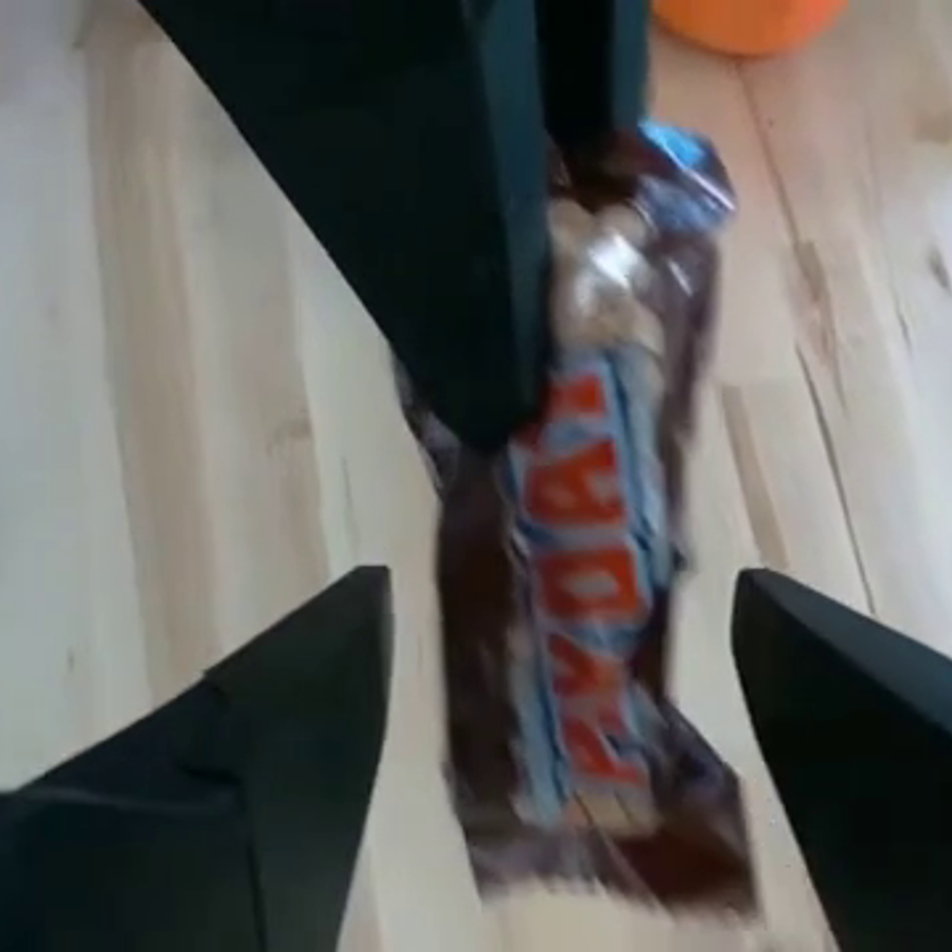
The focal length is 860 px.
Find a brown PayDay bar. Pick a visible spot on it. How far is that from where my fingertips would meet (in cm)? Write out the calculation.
Where the fingertips would meet: at (589, 620), depth ≈ 10.9 cm
Brown PayDay bar: at (596, 792), depth ≈ 9.3 cm
Ahead = object depth - fingertip depth = 9.3 - 10.9 = -1.6 cm
Right of the fingertips ≈ -0.1 cm
Down from the fingertips ≈ 1.6 cm
Straight-line distance = sqrt(ahead^2 + right^2 + down^2) = sqrt((-1.6)^2 + (-0.1)^2 + 1.6^2) = 2.3 cm
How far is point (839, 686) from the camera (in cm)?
8.0
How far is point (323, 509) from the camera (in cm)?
34.7
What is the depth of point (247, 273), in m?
0.368
